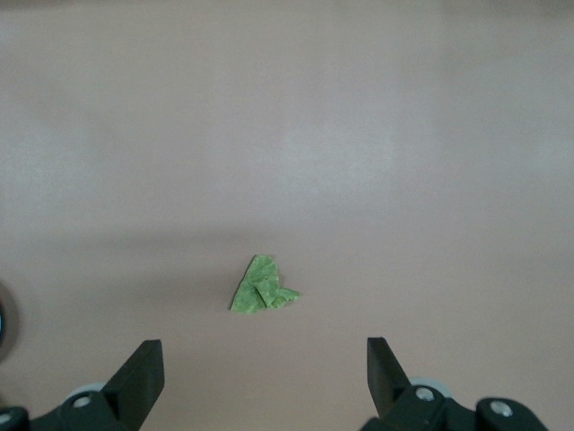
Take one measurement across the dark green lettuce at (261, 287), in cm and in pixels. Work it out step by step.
True span: about 10.5 cm
Opposite edges: (231, 310), (278, 275)
Span in pixels = sqrt((278 - 231)^2 + (310 - 275)^2) = 59 px
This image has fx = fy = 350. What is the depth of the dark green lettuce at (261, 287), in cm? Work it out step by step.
Depth = focal length * true span / span in pixels = 350 * 10.5 / 59 = 62.3 cm
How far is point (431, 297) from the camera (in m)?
0.642
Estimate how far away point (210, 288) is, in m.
0.622
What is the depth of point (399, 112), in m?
0.613
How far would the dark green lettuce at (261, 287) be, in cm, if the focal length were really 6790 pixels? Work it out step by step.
Depth = focal length * true span / span in pixels = 6790 * 10.5 / 59 = 1208.4 cm
